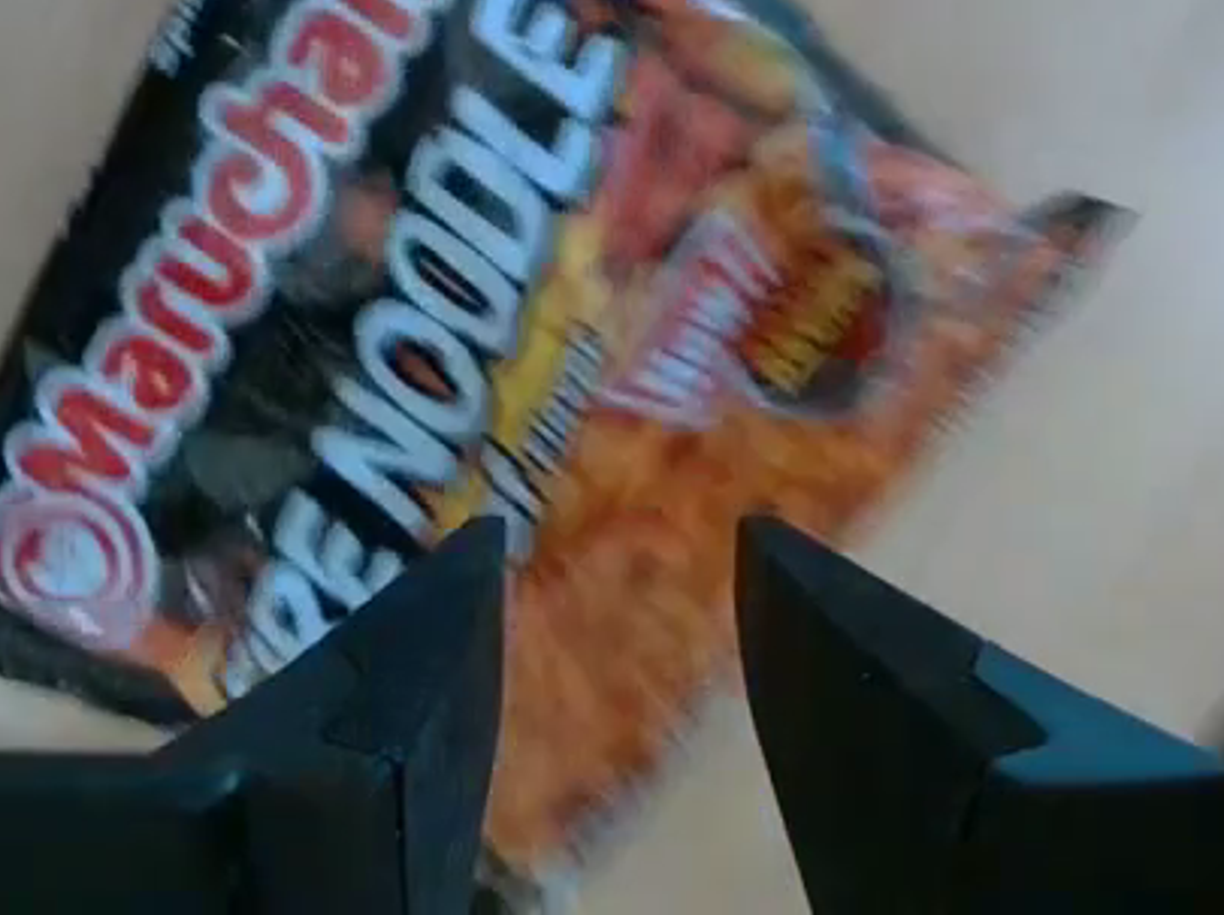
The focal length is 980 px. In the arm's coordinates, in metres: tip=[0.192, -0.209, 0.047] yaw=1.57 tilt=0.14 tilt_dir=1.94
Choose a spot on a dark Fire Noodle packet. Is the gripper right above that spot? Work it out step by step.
Dark Fire Noodle packet: at (454, 388)
Spot straight below the gripper: (580, 476)
Error right in the picture: about -0.016 m
Error up in the picture: about 0.012 m
Picture right, in the arm's axes = (cos(yaw), sin(yaw)) = (cos(1.57), sin(1.57)) = (0.001, 1.000)
Picture up, in the arm's axes = (-sin(yaw), cos(yaw)) = (-1.000, 0.001)
Move = error right * picture right + error up * picture up = -0.016 * (0.001, 1.000) + 0.012 * (-1.000, 0.001) = (-0.012, -0.016) m
Target = tip + move = (0.192, -0.209) + (-0.012, -0.016) = (0.180, -0.225) m
Distance to move = sqrt((-0.012)^2 + (-0.016)^2) = 0.02000 m
Lined up (within 0.02 m)? 0.02000 >= 0.02, so no
